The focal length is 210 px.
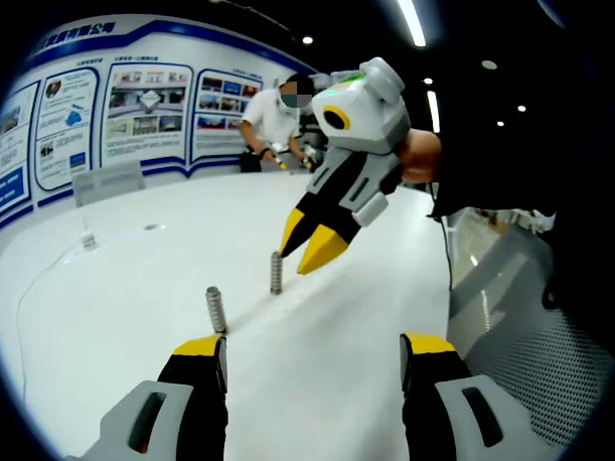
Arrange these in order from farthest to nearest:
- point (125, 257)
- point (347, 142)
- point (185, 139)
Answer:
point (185, 139) → point (125, 257) → point (347, 142)

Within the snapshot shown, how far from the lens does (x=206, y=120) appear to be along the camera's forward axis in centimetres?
198.0

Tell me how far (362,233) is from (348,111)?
396 mm

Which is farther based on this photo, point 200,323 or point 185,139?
point 185,139

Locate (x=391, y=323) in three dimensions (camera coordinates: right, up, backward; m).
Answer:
(0.105, -0.116, -0.236)

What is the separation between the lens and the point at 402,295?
0.959ft

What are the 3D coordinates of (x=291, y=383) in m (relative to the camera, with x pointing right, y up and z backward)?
(-0.015, -0.136, -0.154)

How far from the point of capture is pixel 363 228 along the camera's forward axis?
0.545 m

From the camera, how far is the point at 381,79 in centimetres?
13.1

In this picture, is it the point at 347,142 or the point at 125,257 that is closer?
the point at 347,142

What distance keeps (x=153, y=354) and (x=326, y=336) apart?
190 mm

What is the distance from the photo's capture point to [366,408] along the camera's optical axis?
13.1cm

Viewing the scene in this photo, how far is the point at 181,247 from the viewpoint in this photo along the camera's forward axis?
356 millimetres

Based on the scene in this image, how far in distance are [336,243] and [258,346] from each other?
0.431 feet

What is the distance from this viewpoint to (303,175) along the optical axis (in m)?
1.406

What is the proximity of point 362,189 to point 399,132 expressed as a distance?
64 mm

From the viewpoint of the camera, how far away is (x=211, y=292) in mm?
174

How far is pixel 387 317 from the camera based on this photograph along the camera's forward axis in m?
0.247

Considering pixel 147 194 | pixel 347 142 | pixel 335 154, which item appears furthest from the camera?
pixel 147 194

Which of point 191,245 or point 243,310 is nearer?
point 243,310

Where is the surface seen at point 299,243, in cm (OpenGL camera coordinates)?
(-0.8, -1.3, -22.3)

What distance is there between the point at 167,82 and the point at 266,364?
243.3 cm

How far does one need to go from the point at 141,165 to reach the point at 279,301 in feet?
7.127
